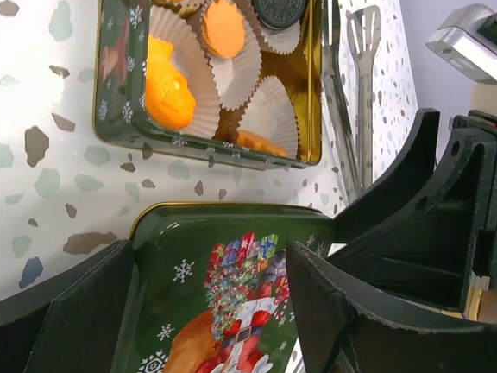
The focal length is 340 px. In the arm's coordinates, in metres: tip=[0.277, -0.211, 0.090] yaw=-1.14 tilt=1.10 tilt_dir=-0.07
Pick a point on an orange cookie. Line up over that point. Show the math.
Orange cookie: at (223, 20)
Where the gripper would land: (189, 245)
Gap right in the picture ≈ 0.062 m
Gap up in the picture ≈ 0.154 m
Picture right, in the arm's axes = (cos(yaw), sin(yaw)) = (cos(-1.14), sin(-1.14)) = (0.418, -0.909)
Picture up, in the arm's axes = (-sin(yaw), cos(yaw)) = (0.909, 0.418)
Move = gap right * picture right + gap up * picture up = 0.062 * (0.418, -0.909) + 0.154 * (0.909, 0.418) = (0.166, 0.008) m
Goal = tip + move = (0.277, -0.211) + (0.166, 0.008) = (0.443, -0.203) m
Distance to move = sqrt(0.166^2 + 0.008^2) = 0.166 m
Lined up before moving (within 0.02 m)? 0.166 >= 0.02, so no
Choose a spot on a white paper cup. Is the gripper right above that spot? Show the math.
White paper cup: at (166, 27)
Where the gripper would land: (189, 245)
Gap right in the picture ≈ 0.017 m (as if seen from straight overhead; perspective puts the point's pixel left of the landing spot)
Gap up in the picture ≈ 0.132 m
Picture right, in the arm's axes = (cos(yaw), sin(yaw)) = (cos(-1.14), sin(-1.14)) = (0.418, -0.909)
Picture up, in the arm's axes = (-sin(yaw), cos(yaw)) = (0.909, 0.418)
Move = gap right * picture right + gap up * picture up = 0.017 * (0.418, -0.909) + 0.132 * (0.909, 0.418) = (0.127, 0.040) m
Goal = tip + move = (0.277, -0.211) + (0.127, 0.040) = (0.404, -0.171) m
Distance to move = sqrt(0.127^2 + 0.040^2) = 0.133 m
Lined up (within 0.02 m)? 0.133 >= 0.02, so no
